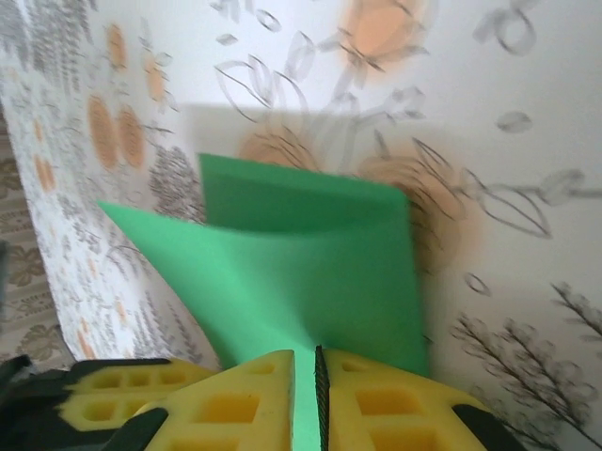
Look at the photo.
* **the point at 283,168 depth value:** 99 millimetres.
* **the point at 277,245 distance from lens:** 94 millimetres.
* **the point at 335,86 depth (from camera):** 82 millimetres.
* **the point at 198,250 distance to camera:** 124 millimetres.
* **sensor-to-point at 491,342 distance:** 70 millimetres.
